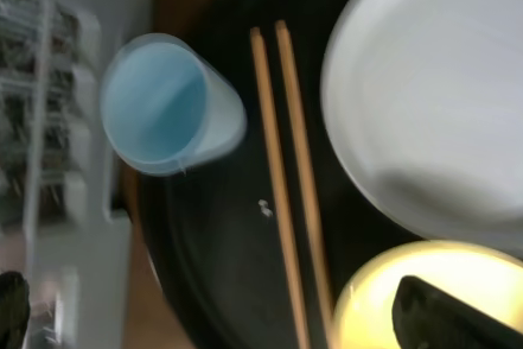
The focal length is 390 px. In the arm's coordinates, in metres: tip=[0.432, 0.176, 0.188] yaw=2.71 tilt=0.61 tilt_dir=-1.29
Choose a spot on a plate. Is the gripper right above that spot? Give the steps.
Plate: at (455, 95)
Where the gripper would land: (325, 209)
Gap right in the picture ~ 0.078 m
Gap up in the picture ~ 0.074 m
Picture right, in the arm's axes = (cos(yaw), sin(yaw)) = (cos(2.71), sin(2.71)) = (-0.908, 0.418)
Picture up, in the arm's axes = (-sin(yaw), cos(yaw)) = (-0.418, -0.908)
Move = gap right * picture right + gap up * picture up = 0.078 * (-0.908, 0.418) + 0.074 * (-0.418, -0.908) = (-0.102, -0.035) m
New position = tip + move = (0.432, 0.176) + (-0.102, -0.035) = (0.330, 0.141) m
Length of the move = sqrt((-0.102)**2 + (-0.035)**2) = 0.108 m
Lined up (within 0.02 m)? 0.108 >= 0.02, so no
